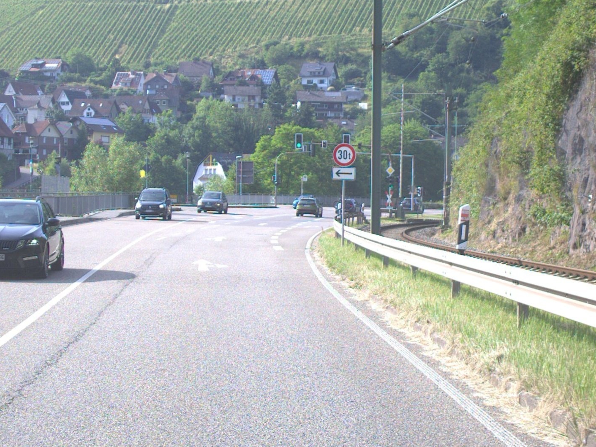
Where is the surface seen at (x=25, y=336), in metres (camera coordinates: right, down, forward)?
(-2.94, 1.21, 15.56)

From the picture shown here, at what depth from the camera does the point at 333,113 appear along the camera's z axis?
36812 mm

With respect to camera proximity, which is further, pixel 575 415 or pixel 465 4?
pixel 465 4

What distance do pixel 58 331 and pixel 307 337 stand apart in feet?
9.22

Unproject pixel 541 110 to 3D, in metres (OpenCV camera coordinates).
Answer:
(8.94, -4.13, 53.40)

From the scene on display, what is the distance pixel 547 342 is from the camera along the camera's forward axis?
1203 centimetres

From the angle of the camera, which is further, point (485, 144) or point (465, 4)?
point (485, 144)

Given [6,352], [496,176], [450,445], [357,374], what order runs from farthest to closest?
[496,176], [6,352], [357,374], [450,445]

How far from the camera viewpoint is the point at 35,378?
1200 centimetres

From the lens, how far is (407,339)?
15.5 metres

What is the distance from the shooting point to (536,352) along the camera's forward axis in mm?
11125

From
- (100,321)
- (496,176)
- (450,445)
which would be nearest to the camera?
(450,445)

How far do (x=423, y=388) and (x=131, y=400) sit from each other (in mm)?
2430

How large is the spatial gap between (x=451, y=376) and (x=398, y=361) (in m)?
1.30

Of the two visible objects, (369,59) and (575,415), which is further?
(369,59)

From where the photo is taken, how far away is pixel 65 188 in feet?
252

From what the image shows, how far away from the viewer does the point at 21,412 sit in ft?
33.5

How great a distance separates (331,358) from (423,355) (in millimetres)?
998

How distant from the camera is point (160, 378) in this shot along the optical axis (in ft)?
39.8

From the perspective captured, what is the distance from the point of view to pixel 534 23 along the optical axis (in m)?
71.6

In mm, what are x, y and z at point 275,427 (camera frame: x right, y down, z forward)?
(-151, 1344, 9589)

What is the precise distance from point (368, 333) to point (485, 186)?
5200 cm

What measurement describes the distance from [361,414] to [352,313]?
8611 millimetres
